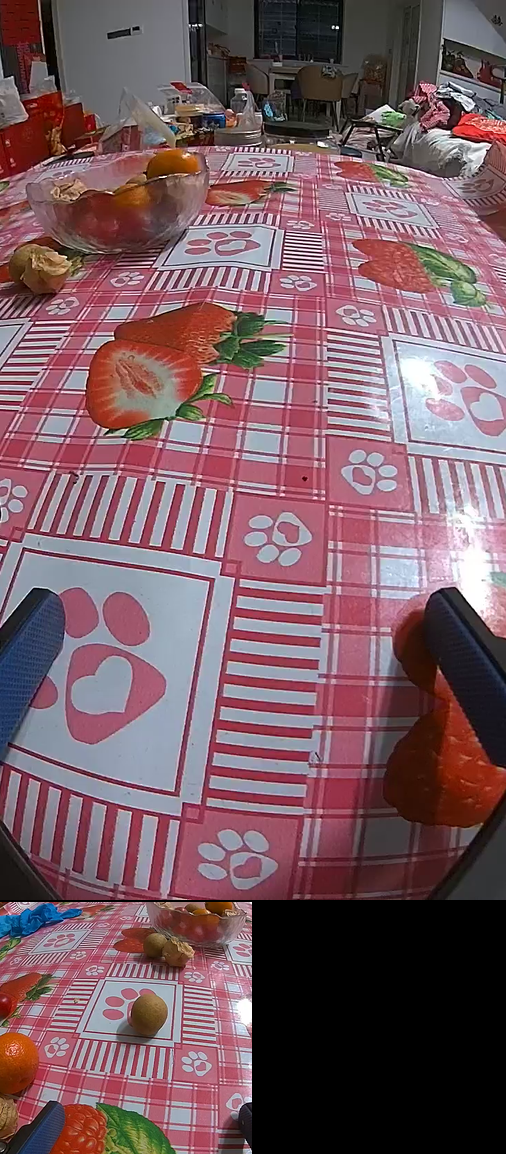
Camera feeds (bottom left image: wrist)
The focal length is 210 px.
| front-most of the bowl seen at (194, 929), the tomato seen at (1, 1004) | tomato |
| depth to the table seen at (216, 1049) (cm) | 13.9 |
| the orange seen at (10, 1063) vs the longan seen at (148, 1014) farther | longan |
| the longan seen at (148, 1014)_width (cm) | 2.7 |
